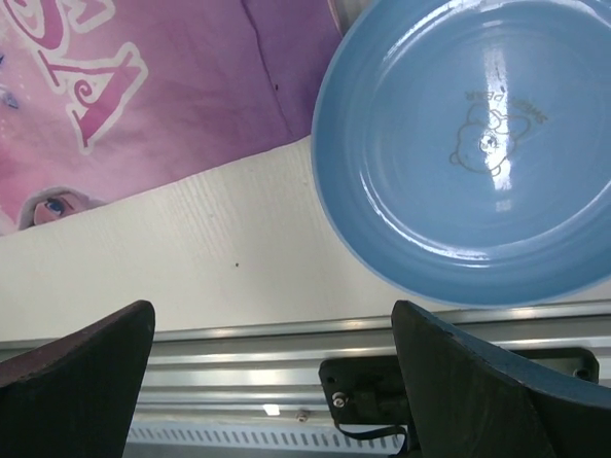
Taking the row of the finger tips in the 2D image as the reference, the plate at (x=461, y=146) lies above it.
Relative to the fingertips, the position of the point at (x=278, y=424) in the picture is lower.
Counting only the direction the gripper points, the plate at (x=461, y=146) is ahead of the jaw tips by 11.4 cm.
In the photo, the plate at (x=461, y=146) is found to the right of the gripper.
